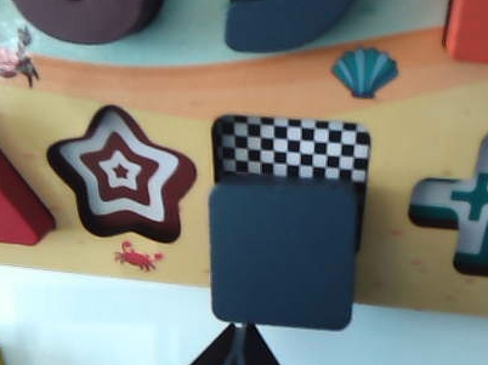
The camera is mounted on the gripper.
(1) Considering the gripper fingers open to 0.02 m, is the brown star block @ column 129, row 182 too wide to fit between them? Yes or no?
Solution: Yes.
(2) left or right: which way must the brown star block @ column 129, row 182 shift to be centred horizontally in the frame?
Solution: Right.
